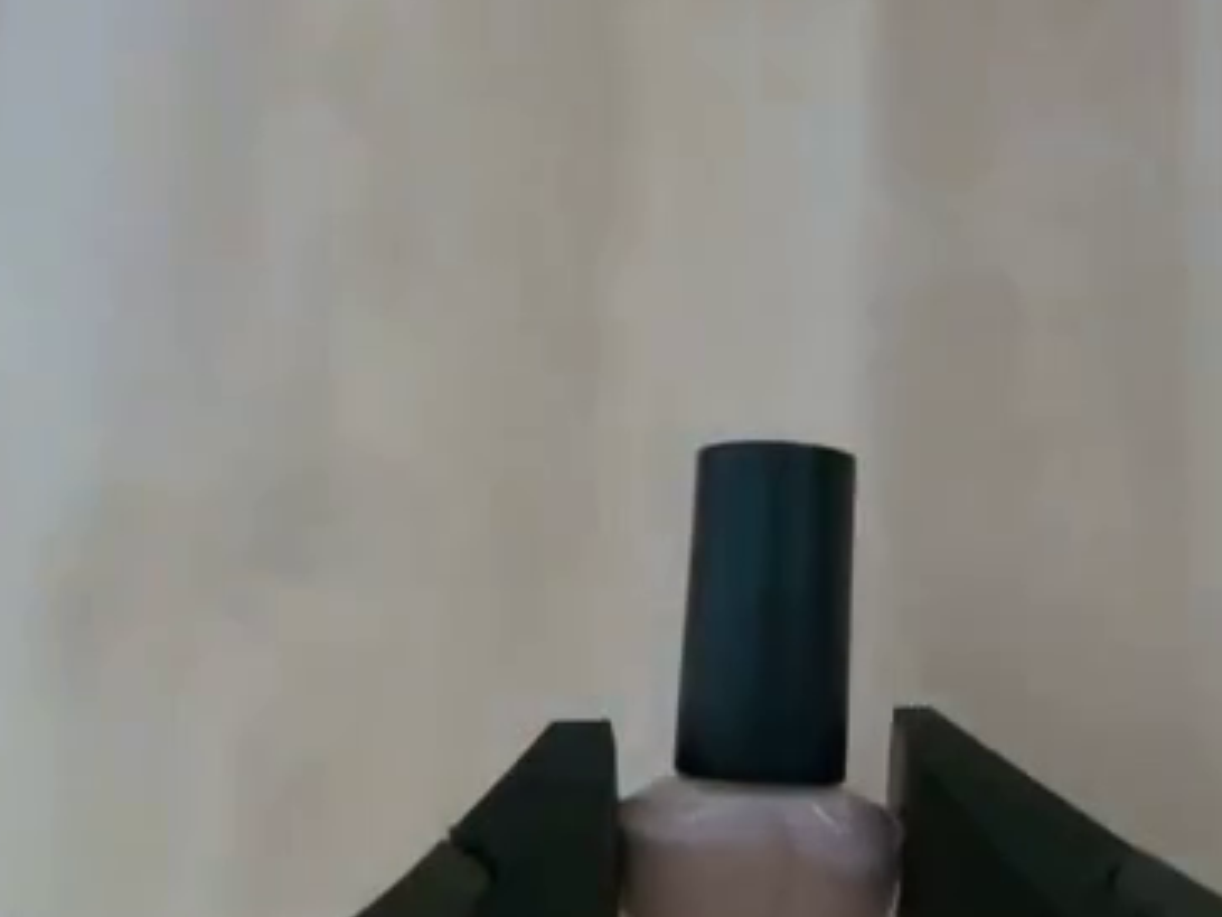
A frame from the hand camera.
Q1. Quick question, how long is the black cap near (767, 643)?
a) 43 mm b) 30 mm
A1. b)

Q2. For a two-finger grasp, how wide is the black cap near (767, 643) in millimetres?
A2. 14 mm.

